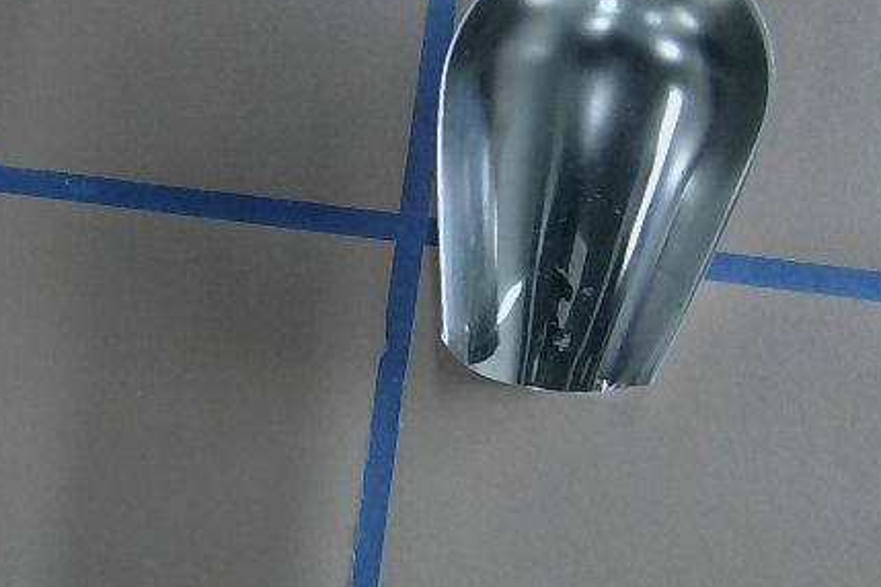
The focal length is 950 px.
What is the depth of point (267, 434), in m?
0.340
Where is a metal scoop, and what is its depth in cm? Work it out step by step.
Location: (600, 167)
Edge pixels: (442, 75), (768, 89)
Apparent span = √((768 − 442)² + (89 − 75)²) = 326 px
Physical span ≈ 9.7 cm
Distance from the camera = focal length × physical span / apparent span = 950 × 9.7 / 326 = 28.3 cm
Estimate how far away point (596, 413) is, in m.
0.328
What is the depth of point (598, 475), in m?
0.328
